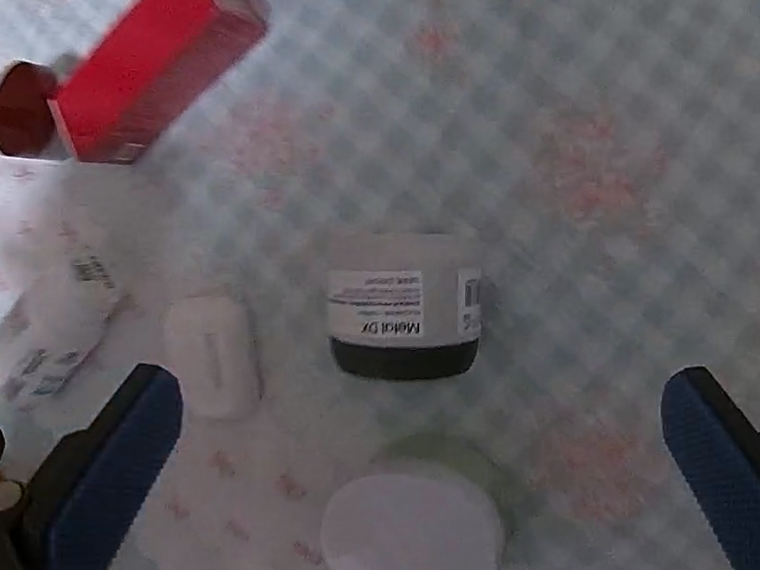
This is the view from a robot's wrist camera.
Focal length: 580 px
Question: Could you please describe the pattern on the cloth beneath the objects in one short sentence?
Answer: It has a checked pattern with pinkish-red floral patches.

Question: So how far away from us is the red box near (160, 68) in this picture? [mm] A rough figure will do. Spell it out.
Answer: two hundred thirty-five millimetres

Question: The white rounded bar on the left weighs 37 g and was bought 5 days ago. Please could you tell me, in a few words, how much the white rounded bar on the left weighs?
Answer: It weighs 37 g.

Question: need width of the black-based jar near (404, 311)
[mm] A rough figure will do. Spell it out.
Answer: fifty-six millimetres

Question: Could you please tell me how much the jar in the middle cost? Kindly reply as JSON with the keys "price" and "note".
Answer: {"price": null, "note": "The price can't be told from the photo."}

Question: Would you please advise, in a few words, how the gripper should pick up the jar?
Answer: Grip its sides gently and evenly.

